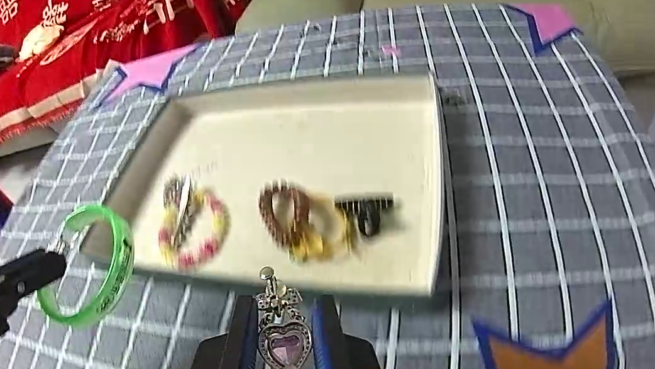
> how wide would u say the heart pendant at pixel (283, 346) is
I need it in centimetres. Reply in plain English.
The heart pendant at pixel (283, 346) measures 1.7 centimetres across.
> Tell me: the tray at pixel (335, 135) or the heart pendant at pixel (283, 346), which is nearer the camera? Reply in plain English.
In this photo, of the tray at pixel (335, 135) and the heart pendant at pixel (283, 346), the one closer to the camera is the heart pendant.
